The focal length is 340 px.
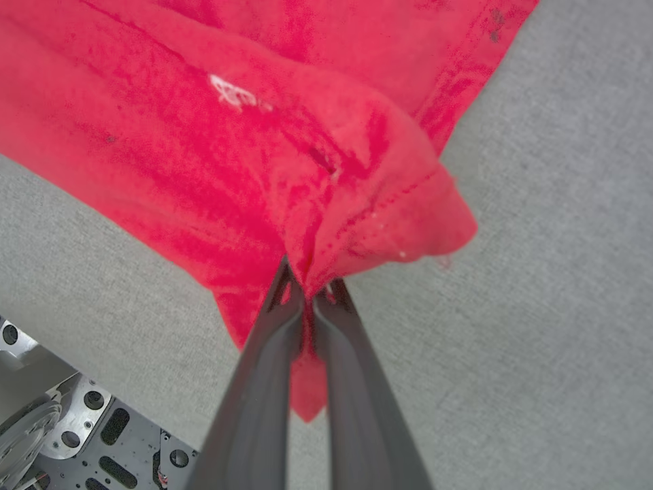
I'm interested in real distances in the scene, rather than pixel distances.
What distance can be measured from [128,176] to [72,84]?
54 millimetres

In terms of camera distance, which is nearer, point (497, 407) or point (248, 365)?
point (248, 365)

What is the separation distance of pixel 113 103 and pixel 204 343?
0.129 metres

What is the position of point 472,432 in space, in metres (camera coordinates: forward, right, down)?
(0.172, 0.074, 0.095)

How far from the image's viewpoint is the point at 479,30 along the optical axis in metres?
0.144

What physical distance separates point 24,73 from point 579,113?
0.870 feet

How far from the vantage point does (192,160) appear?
15.3 centimetres

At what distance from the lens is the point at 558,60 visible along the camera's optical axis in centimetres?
14.8

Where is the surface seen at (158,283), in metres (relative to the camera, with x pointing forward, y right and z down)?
(0.168, -0.088, 0.020)

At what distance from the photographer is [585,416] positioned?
16.9 centimetres

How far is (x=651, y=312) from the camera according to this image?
0.528ft

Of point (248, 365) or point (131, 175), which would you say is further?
point (131, 175)

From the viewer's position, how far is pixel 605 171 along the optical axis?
15.3 centimetres

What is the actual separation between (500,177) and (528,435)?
13.0 centimetres

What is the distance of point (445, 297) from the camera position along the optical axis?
161mm

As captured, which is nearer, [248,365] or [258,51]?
[248,365]

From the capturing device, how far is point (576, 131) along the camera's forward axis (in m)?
0.151
